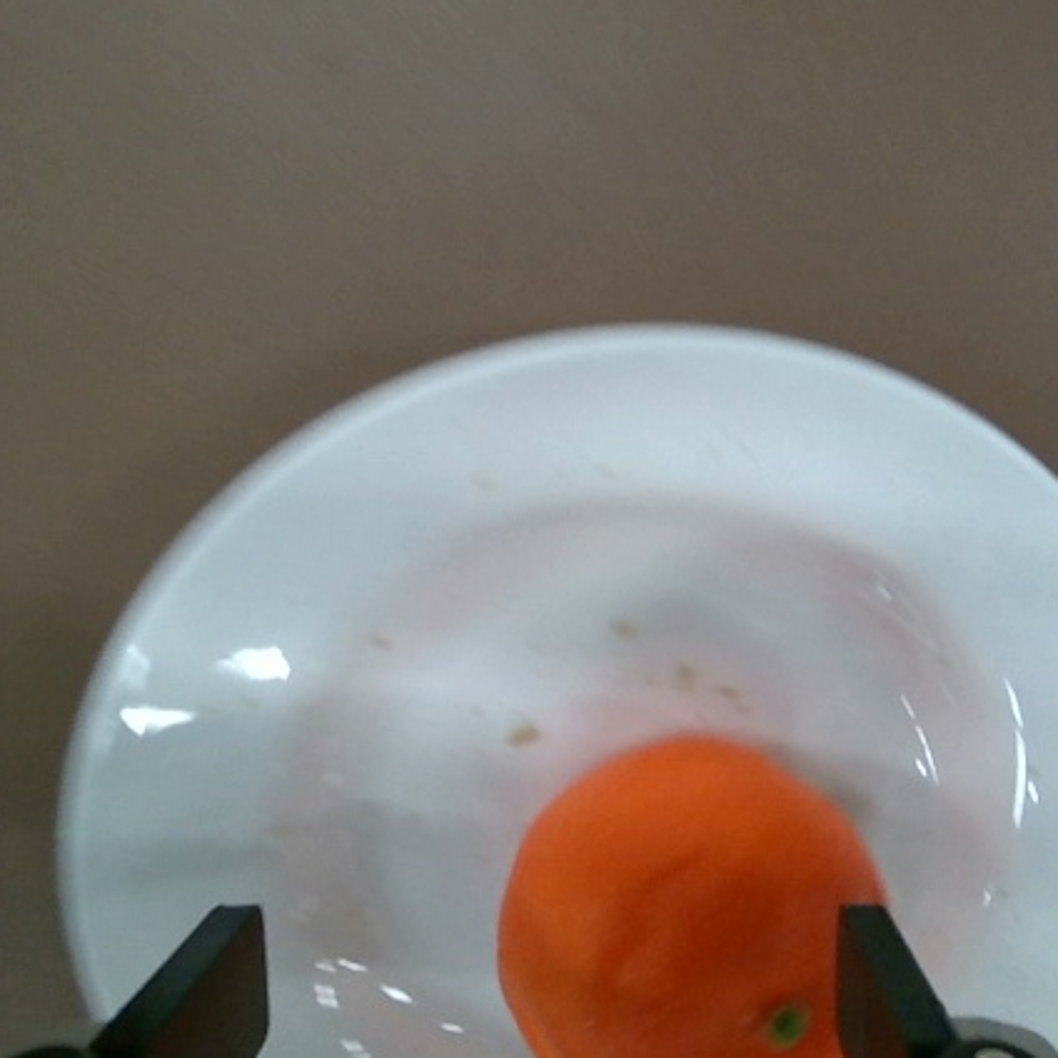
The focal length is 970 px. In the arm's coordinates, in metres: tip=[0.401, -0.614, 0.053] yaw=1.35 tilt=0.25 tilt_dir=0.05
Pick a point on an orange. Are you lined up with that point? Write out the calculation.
Orange: at (682, 884)
Spot straight below the gripper: (552, 888)
Offset right in the image ≈ 0.023 m
Offset up in the image ≈ 0.004 m
Image right, in the arm's axes = (cos(yaw), sin(yaw)) = (cos(1.35), sin(1.35)) = (0.219, 0.976)
Image up, in the arm's axes = (-sin(yaw), cos(yaw)) = (-0.976, 0.219)
Move = offset right × image right + offset up × image up = 0.023 × (0.219, 0.976) + 0.004 × (-0.976, 0.219) = (0.001, 0.023) m
Goal = tip + move = (0.401, -0.614) + (0.001, 0.023) = (0.402, -0.591) m
Length of the move = √(0.001² + 0.023²) = 0.023 m
Lined up (within 0.02 m)? 0.023 ≥ 0.02, so no
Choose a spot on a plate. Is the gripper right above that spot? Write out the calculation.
Plate: at (560, 550)
Spot straight below the gripper: (552, 888)
Offset right in the image ≈ 0.004 m
Offset up in the image ≈ 0.052 m
Image right, in the arm's axes = (cos(yaw), sin(yaw)) = (cos(1.35), sin(1.35)) = (0.219, 0.976)
Image up, in the arm's axes = (-sin(yaw), cos(yaw)) = (-0.976, 0.219)
Move = offset right × image right + offset up × image up = 0.004 × (0.219, 0.976) + 0.052 × (-0.976, 0.219) = (-0.050, 0.015) m
Goal = tip + move = (0.401, -0.614) + (-0.050, 0.015) = (0.351, -0.599) m
Length of the move = √((-0.050)² + 0.015²) = 0.052 m
Lined up (within 0.02 m)? 0.052 ≥ 0.02, so no
